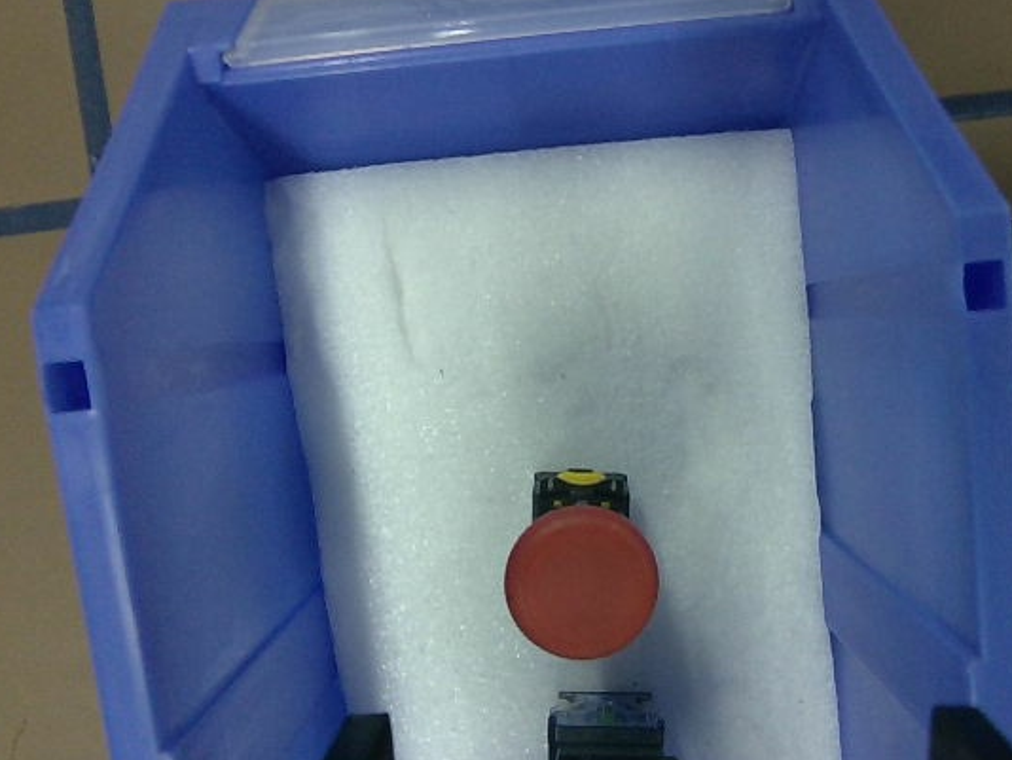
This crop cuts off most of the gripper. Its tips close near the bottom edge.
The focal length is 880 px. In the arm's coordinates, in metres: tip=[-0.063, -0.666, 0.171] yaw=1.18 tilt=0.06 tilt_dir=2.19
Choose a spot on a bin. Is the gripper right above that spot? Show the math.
Bin: at (165, 434)
Going straight down, the gripper lands at: (630, 632)
Gap right in the picture ≈ -0.110 m
Gap up in the picture ≈ 0.052 m
Picture right, in the arm's axes = (cos(yaw), sin(yaw)) = (cos(1.18), sin(1.18)) = (0.381, 0.925)
Picture up, in the arm's axes = (-sin(yaw), cos(yaw)) = (-0.925, 0.381)
Move = gap right · picture right + gap up · picture up = -0.110 · (0.381, 0.925) + 0.052 · (-0.925, 0.381) = (-0.090, -0.082) m
Target = tip + move = (-0.063, -0.666) + (-0.090, -0.082) = (-0.153, -0.748) m
Distance to move = √((-0.090)² + (-0.082)²) = 0.122 m
Lined up (within 0.02 m)? 0.122 ≥ 0.02, so no
